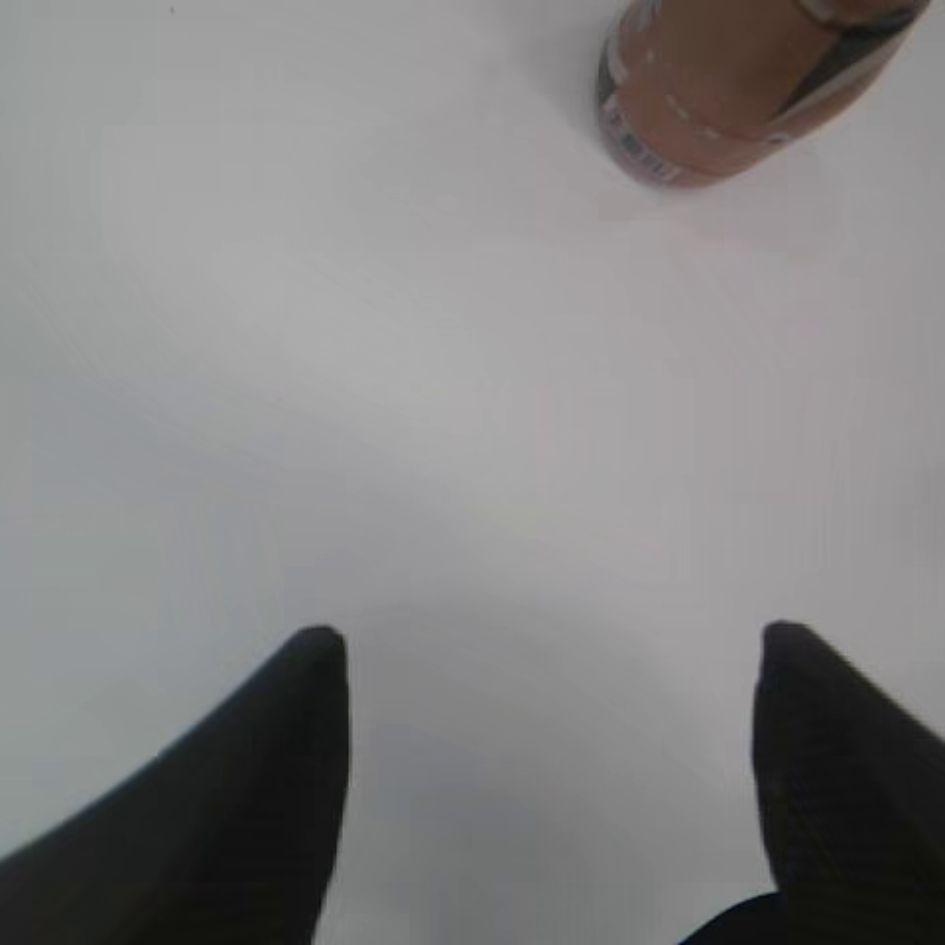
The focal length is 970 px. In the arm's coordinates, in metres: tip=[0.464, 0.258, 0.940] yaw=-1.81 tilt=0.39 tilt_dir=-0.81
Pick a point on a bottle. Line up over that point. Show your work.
Bottle: at (707, 83)
Going straight down, the gripper lands at: (419, 519)
Gap right in the picture ≈ 0.062 m
Gap up in the picture ≈ 0.111 m
Picture right, in the arm's axes = (cos(yaw), sin(yaw)) = (cos(-1.81), sin(-1.81)) = (-0.237, -0.972)
Picture up, in the arm's axes = (-sin(yaw), cos(yaw)) = (0.972, -0.237)
Move = gap right × picture right + gap up × picture up = 0.062 × (-0.237, -0.972) + 0.111 × (0.972, -0.237) = (0.093, -0.087) m
New position = tip + move = (0.464, 0.258) + (0.093, -0.087) = (0.557, 0.171) m
Length of the move = √(0.093² + (-0.087)²) = 0.127 m
Lined up before moving (within 0.02 m)? 0.127 ≥ 0.02, so no
